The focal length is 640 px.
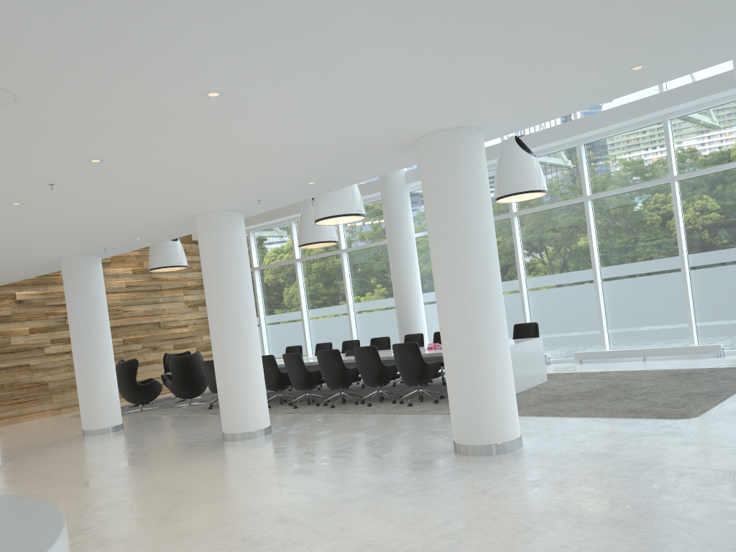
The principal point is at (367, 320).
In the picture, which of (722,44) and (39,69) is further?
(722,44)

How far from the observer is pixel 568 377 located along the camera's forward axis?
10515 millimetres

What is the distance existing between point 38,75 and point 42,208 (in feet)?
12.4

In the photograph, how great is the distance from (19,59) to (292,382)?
8.04 m

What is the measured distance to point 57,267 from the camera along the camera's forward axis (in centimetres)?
1206

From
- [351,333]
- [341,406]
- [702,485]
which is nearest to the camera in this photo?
[702,485]

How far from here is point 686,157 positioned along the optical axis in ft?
36.6

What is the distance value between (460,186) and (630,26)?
2.13 meters

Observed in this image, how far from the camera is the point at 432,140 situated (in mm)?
6051

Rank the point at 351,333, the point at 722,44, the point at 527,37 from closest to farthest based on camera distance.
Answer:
the point at 527,37
the point at 722,44
the point at 351,333

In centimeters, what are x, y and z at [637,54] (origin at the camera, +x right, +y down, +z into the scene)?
(197, -194, 466)

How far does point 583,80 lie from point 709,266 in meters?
7.39

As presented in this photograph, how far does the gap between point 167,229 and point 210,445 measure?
333 centimetres

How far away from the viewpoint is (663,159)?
1144 cm

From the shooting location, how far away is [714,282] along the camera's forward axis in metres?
11.0

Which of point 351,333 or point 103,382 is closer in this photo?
point 103,382

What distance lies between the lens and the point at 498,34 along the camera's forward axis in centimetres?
401

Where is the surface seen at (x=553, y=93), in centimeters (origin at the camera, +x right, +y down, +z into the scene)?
(155, -190, 534)

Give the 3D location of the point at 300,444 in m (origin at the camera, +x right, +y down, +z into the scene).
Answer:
(-0.82, 1.51, 7.74)

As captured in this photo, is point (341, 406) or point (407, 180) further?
point (407, 180)

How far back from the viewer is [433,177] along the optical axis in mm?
6081

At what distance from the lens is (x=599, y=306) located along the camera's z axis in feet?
40.3

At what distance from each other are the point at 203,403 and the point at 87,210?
6928mm
